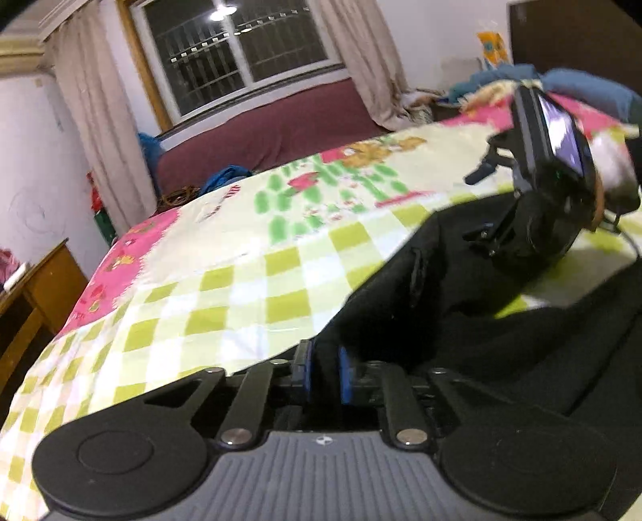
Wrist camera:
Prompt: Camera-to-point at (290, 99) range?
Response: 175.0 centimetres

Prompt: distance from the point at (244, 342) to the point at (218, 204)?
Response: 68.5 centimetres

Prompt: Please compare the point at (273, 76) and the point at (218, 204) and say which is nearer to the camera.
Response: The point at (218, 204)

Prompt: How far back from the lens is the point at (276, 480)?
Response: 4.7 centimetres

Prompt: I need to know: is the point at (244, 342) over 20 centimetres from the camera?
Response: Yes

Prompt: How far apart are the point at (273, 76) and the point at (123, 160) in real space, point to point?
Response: 126.9 centimetres

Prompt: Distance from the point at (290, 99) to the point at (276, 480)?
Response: 211.8 centimetres

